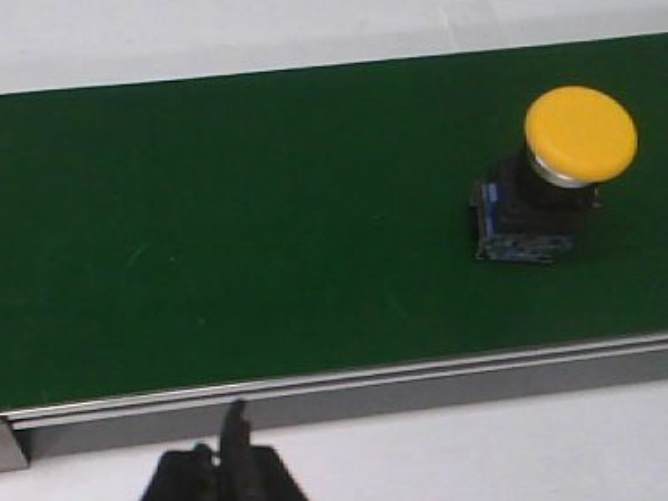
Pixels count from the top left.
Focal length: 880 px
Judging by the image, how wide do you think the yellow button seen at 579,131 is? Report lengths in cm.
A gripper closing on the yellow button seen at 579,131 needs an opening of about 3.7 cm.
